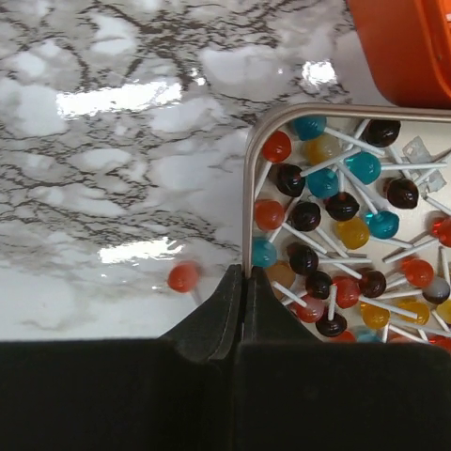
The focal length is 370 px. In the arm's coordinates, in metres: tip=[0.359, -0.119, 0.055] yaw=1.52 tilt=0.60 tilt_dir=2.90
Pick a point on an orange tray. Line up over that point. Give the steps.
Orange tray: at (404, 33)
Going straight down, the gripper lands at: (243, 245)
Offset right in the image ~ 0.057 m
Offset up in the image ~ 0.090 m
Image right, in the arm's axes = (cos(yaw), sin(yaw)) = (cos(1.52), sin(1.52)) = (0.051, 0.999)
Image up, in the arm's axes = (-sin(yaw), cos(yaw)) = (-0.999, 0.051)
Move = offset right * image right + offset up * image up = 0.057 * (0.051, 0.999) + 0.090 * (-0.999, 0.051) = (-0.087, 0.062) m
Goal = tip + move = (0.359, -0.119) + (-0.087, 0.062) = (0.272, -0.057) m
Distance to move = sqrt((-0.087)**2 + 0.062**2) = 0.107 m
Lined up already (within 0.02 m)? 0.107 >= 0.02, so no
